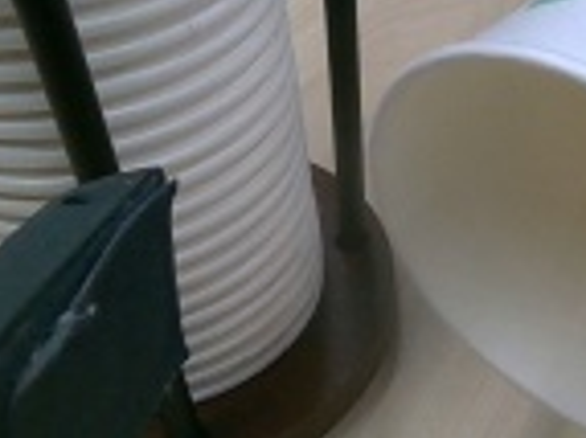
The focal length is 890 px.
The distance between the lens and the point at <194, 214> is 16 cm.
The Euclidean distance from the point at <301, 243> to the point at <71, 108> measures 8 cm.
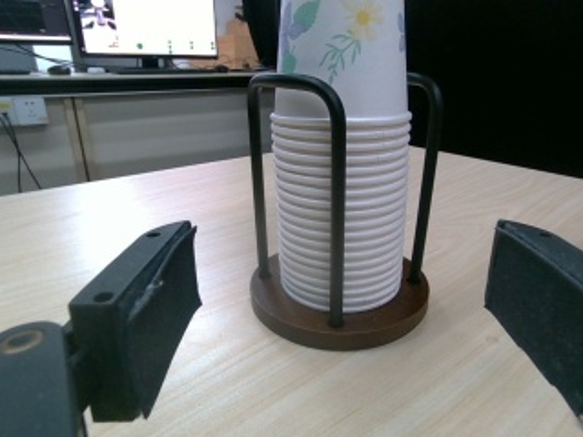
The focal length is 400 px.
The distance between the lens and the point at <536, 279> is 8 cm.
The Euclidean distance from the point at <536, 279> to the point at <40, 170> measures 157 cm.
